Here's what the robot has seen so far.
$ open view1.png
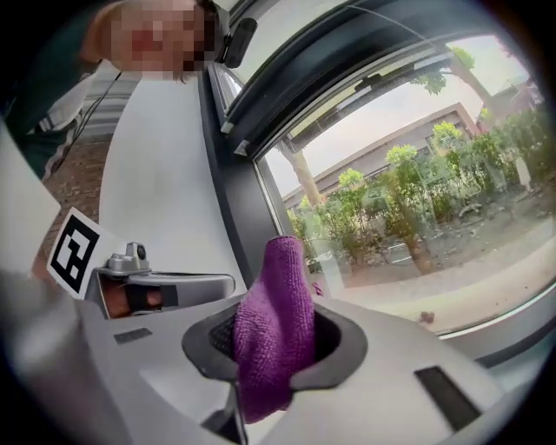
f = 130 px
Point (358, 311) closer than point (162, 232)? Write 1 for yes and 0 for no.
1
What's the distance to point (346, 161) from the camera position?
229 millimeters
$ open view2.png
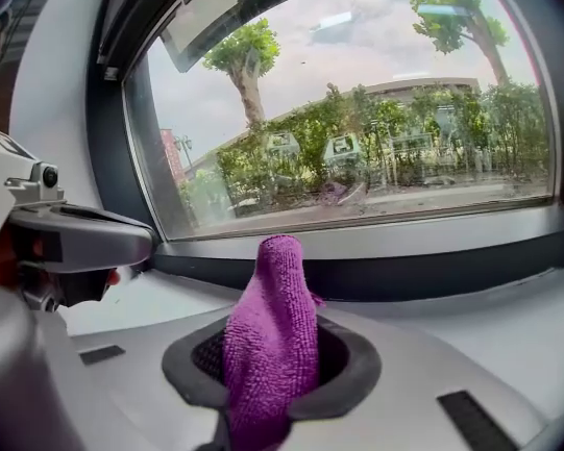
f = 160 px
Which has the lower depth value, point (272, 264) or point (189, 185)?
point (272, 264)
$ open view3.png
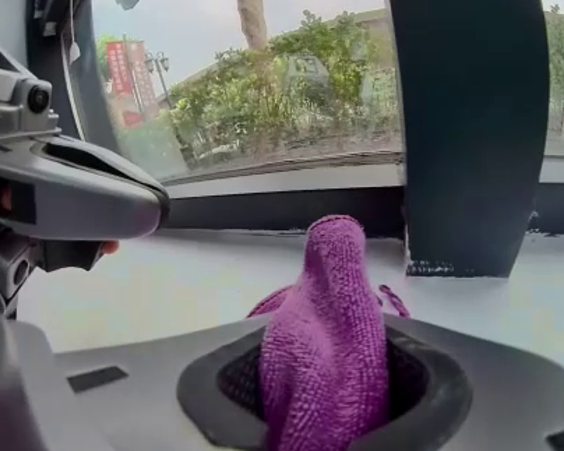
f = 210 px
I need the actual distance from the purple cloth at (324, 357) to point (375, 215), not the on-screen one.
130 millimeters
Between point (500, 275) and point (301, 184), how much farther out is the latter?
104 millimeters
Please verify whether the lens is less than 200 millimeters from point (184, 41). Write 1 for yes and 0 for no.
0
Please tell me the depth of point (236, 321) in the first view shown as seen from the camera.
68 millimeters
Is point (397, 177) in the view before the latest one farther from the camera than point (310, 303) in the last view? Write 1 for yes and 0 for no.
1
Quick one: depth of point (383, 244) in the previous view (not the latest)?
128 millimeters
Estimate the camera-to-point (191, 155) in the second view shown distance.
289 millimeters
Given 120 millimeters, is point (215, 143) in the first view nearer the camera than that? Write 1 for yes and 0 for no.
0
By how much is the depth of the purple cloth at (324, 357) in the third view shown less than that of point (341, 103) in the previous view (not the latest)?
94 millimeters
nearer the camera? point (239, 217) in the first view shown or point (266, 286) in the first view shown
point (266, 286) in the first view shown
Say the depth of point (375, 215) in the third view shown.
164 millimeters
